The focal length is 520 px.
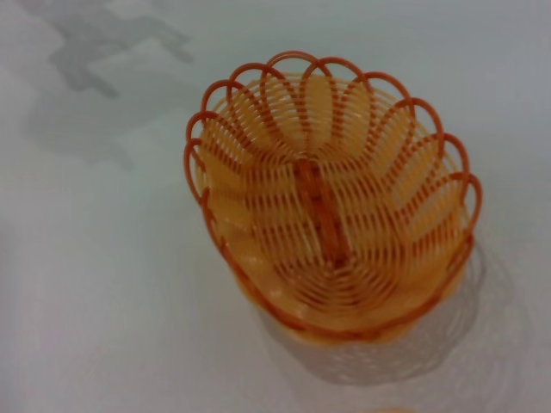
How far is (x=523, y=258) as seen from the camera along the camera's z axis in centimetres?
27.8

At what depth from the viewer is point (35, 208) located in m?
0.297

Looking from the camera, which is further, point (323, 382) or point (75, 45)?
point (75, 45)

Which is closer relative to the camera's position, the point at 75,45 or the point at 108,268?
the point at 108,268

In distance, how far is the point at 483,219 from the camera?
0.291 m

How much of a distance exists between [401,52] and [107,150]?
0.672 ft

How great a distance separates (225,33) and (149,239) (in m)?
0.172

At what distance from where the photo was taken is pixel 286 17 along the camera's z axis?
381mm

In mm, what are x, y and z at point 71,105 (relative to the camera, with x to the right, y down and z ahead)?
(-137, -67, 342)

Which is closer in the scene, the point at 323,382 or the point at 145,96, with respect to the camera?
the point at 323,382

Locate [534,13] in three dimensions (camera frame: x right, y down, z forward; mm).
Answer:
(185, -142, 384)

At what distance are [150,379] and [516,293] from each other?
0.609 feet

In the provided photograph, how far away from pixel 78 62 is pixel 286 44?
5.69 inches

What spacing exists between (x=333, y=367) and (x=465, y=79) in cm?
21.0

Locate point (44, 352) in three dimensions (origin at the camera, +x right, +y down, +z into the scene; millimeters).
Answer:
(-112, 69, 250)

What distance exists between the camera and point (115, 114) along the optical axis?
33.9 centimetres

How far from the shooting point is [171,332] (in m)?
0.257

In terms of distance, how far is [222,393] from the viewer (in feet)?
0.787

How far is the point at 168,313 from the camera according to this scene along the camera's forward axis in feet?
0.863

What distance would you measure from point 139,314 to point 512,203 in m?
0.212

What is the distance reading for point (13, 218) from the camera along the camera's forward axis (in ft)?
0.961
